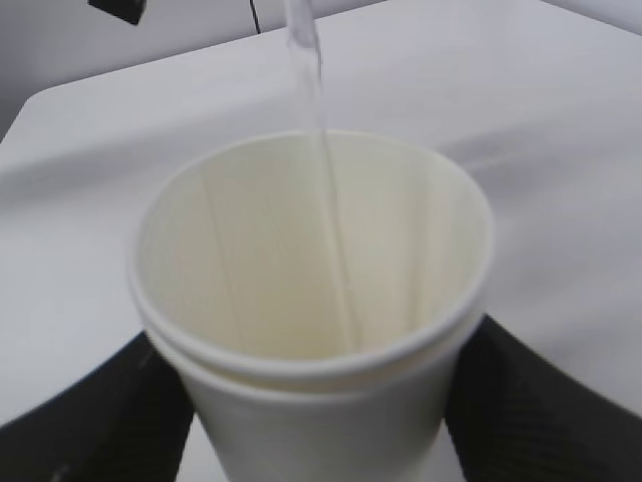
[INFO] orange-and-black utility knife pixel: Not in view.
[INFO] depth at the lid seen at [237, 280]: Can't see any lid.
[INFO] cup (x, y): [321, 403]
